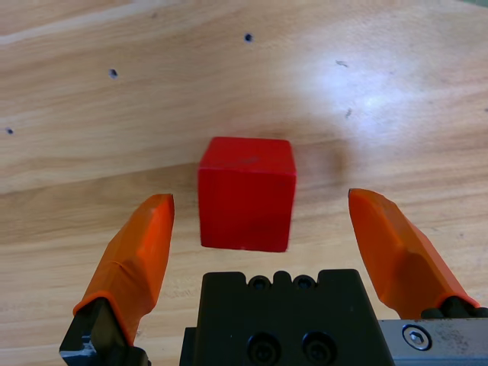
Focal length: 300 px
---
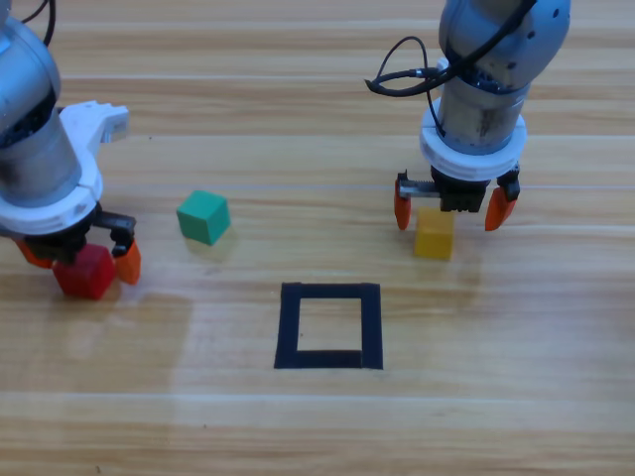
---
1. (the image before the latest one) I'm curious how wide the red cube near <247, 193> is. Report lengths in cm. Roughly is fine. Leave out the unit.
4
